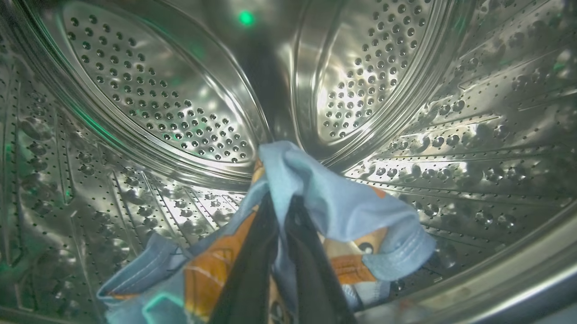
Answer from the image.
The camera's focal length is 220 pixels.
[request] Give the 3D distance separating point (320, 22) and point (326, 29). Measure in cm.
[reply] 0.9cm.
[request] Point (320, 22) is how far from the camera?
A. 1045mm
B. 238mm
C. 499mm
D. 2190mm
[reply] B
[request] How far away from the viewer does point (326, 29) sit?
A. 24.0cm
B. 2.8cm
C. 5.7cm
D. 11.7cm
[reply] A
